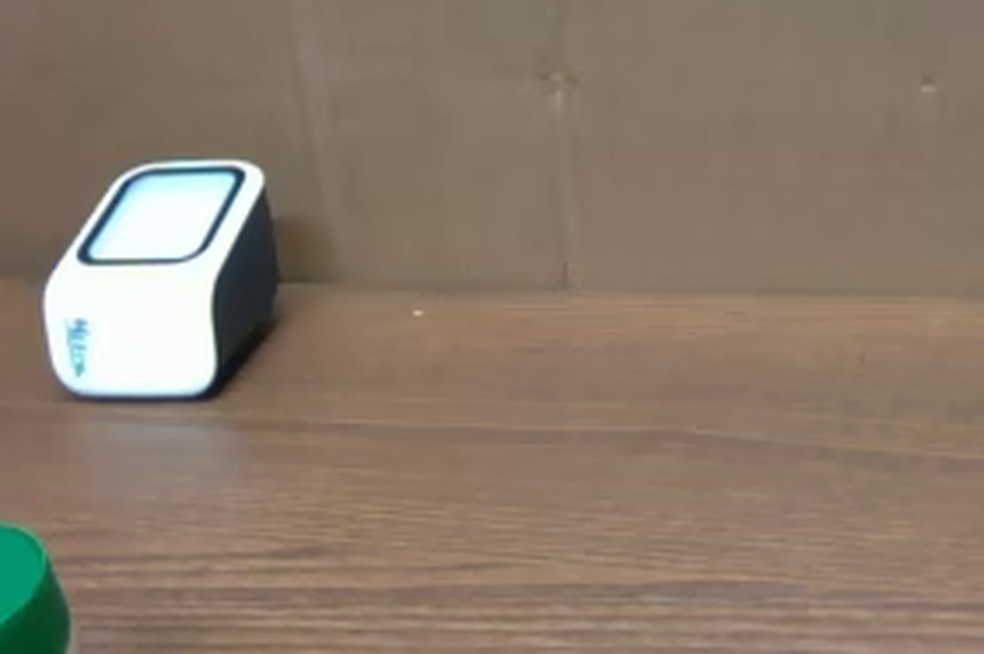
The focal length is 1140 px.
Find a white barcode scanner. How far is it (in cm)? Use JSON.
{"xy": [159, 285], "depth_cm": 54.9}
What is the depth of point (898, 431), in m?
0.49
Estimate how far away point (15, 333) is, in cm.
66.5
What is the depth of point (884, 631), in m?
0.38
